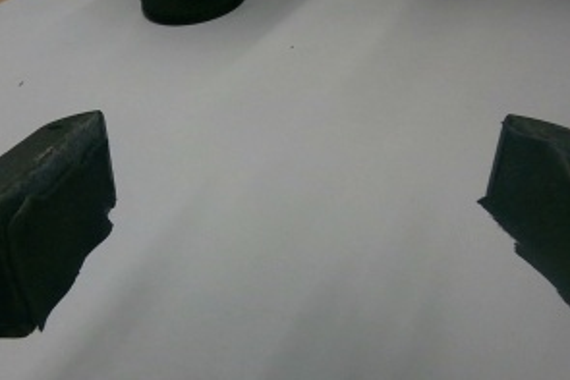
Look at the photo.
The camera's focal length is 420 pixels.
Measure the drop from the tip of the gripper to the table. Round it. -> 6 cm
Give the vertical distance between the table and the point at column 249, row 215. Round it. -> 0 cm
